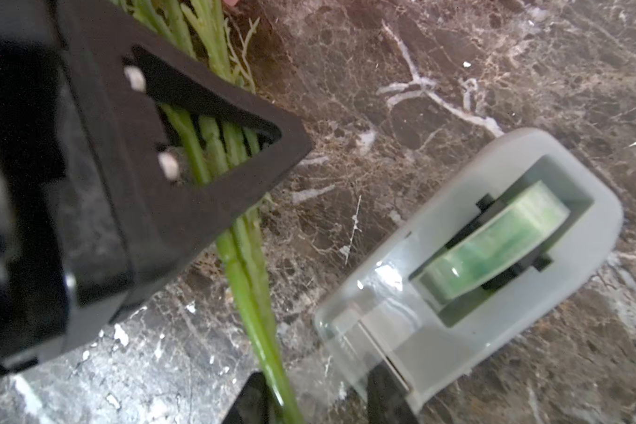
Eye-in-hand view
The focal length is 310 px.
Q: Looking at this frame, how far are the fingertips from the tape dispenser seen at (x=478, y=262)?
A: Around 0.061 m.
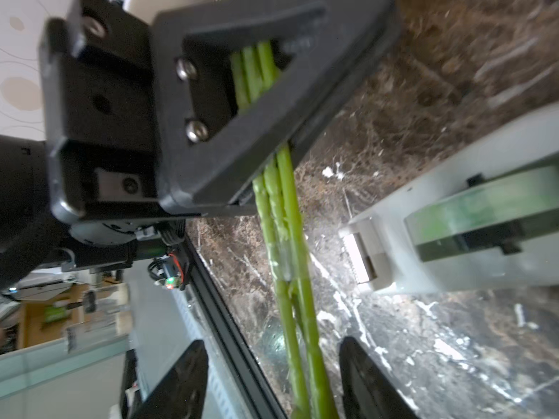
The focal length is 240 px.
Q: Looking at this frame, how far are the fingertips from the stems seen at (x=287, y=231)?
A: Around 0.047 m.
